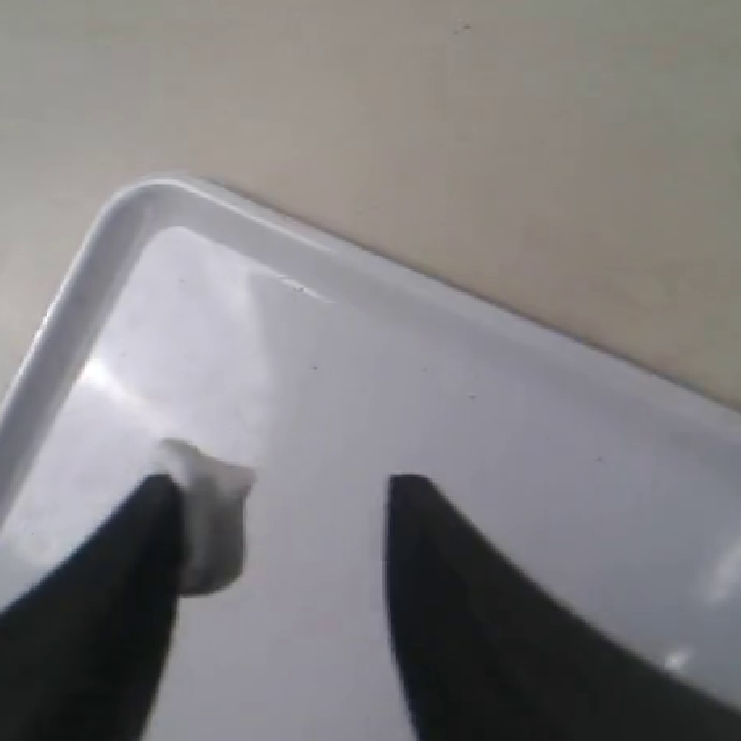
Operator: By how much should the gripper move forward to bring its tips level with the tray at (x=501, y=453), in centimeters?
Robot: 9 centimeters
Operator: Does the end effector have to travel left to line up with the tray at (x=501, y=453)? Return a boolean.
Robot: False
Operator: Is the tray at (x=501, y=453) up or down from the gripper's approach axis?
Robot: Down
